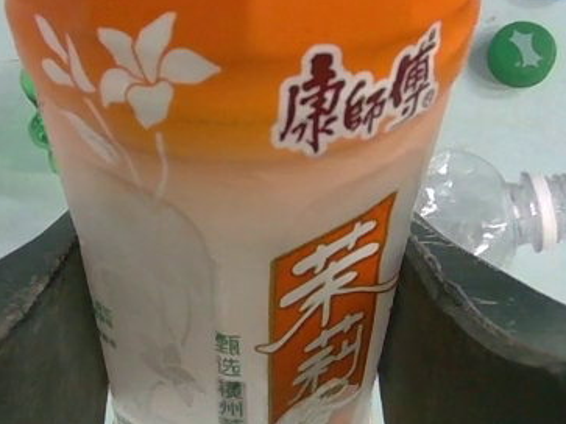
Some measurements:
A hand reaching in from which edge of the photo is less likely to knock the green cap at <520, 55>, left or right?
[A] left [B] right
[A] left
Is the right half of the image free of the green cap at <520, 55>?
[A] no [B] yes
[A] no
